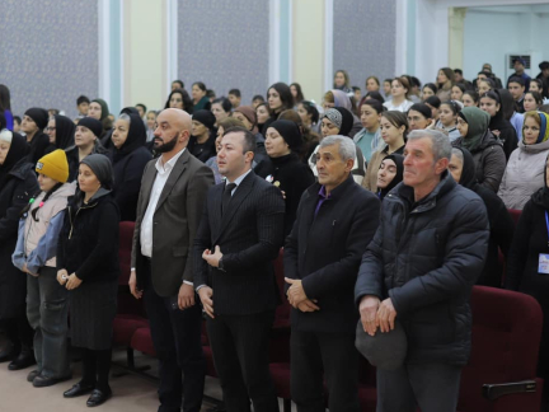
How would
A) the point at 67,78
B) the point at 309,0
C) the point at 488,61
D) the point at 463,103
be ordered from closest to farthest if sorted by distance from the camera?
the point at 463,103, the point at 67,78, the point at 309,0, the point at 488,61

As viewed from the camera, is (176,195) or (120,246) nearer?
(176,195)

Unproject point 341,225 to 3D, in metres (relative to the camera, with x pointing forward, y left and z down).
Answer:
(3.73, -0.25, 0.07)

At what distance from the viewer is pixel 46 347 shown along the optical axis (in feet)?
17.8

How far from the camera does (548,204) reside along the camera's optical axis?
4116 millimetres

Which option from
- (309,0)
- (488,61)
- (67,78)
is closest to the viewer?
(67,78)

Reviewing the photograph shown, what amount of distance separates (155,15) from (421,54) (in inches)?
197

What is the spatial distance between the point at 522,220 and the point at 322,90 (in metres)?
10.1

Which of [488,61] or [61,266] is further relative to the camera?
[488,61]

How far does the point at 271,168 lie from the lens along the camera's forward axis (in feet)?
16.6

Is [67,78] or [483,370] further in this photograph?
[67,78]

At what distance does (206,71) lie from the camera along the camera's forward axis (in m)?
13.0

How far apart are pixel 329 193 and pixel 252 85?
9.85 m

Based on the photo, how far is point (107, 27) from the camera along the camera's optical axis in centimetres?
1187

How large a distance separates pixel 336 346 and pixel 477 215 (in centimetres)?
78

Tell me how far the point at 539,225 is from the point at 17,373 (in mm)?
3090

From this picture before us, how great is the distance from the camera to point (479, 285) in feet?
14.0

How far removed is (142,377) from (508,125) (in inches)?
128

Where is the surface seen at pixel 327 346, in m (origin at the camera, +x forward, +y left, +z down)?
(3.81, -0.20, 0.54)

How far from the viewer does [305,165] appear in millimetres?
5133

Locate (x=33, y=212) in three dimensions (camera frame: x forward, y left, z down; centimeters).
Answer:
(535, 132, 4)

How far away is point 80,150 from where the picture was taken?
555cm

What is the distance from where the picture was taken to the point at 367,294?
3.46m
